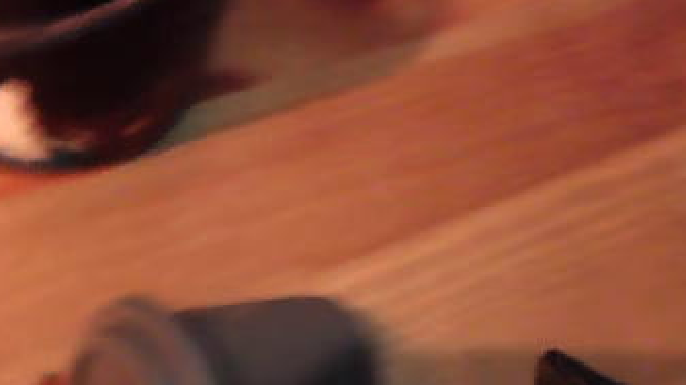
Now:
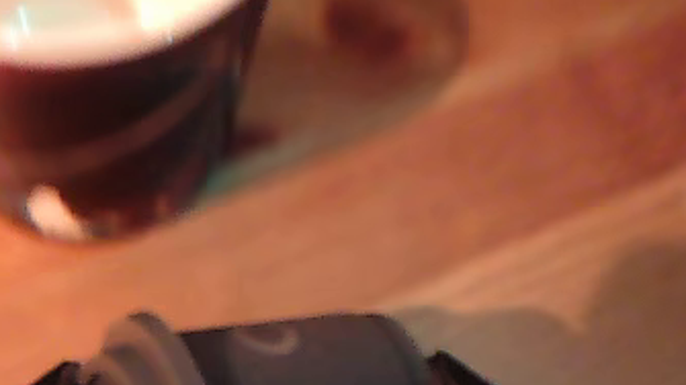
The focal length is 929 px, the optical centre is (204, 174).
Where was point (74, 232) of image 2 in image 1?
[26, 149]
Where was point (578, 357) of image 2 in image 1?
[597, 312]
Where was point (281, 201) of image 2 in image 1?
[261, 144]
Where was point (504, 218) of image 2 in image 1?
[501, 171]
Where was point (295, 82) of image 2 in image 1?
[268, 30]
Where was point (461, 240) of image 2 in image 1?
[459, 191]
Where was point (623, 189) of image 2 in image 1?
[618, 149]
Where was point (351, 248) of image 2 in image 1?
[341, 194]
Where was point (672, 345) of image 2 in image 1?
out of view
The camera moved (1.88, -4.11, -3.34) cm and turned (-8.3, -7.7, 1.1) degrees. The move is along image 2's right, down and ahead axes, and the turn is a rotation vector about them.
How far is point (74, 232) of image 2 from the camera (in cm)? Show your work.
In image 1: (26, 149)
Lens distortion: small
Corrected for the turn = (26, 149) rotated by (8.3, 7.7, -1.1) degrees = (150, 16)
Disparity in y = 16 - 232 = -216 px
Pixels from centre = 16 - 174 = -158 px
Depth = (focal length * move down - pixels from centre * move ahead) / disparity = (929 * (-4.11) - (-158) * (-3.34)) / (-216) = (-3818.19 - 527.72) / (-216) = -4345.91 / (-216) = 20.1 cm
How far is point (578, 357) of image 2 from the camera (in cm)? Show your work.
In image 1: (597, 312)
Lens distortion: small
Corrected for the turn = (597, 312) rotated by (8.3, 7.7, -1.1) degrees = (750, 172)
Disparity in y = 172 - 357 = -185 px
Pixels from centre = 172 - 174 = -2 px
Depth = (focal length * move down - pixels from centre * move ahead) / disparity = (929 * (-4.11) - (-2) * (-3.34)) / (-185) = (-3818.19 - 6.68) / (-185) = -3824.87 / (-185) = 20.7 cm
